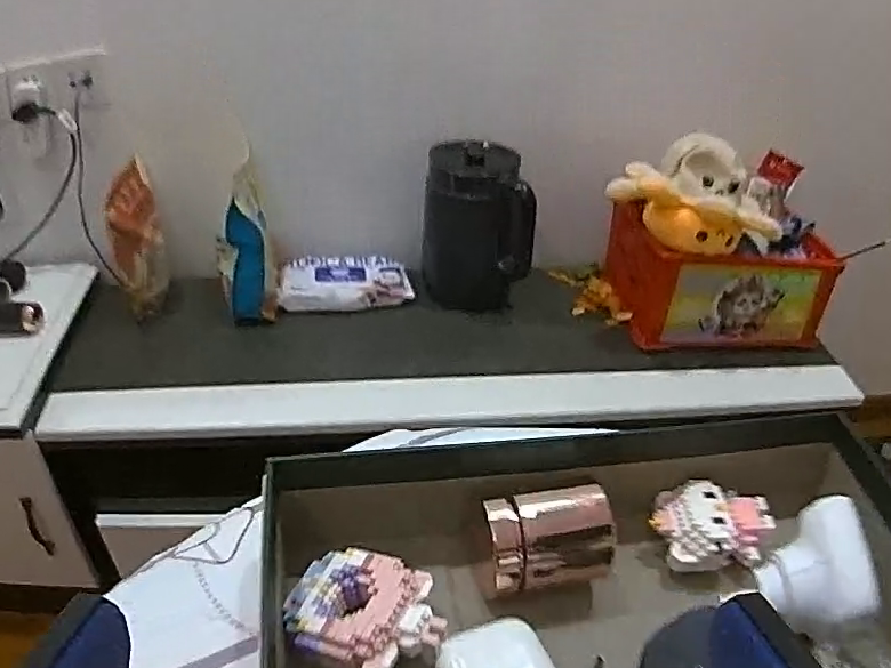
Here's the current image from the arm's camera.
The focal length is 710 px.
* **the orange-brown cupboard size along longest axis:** Not found
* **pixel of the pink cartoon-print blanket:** Can't see any pink cartoon-print blanket
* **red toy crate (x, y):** [727, 284]
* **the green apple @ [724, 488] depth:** No green apple in this image
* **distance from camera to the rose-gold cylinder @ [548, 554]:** 27.7 cm
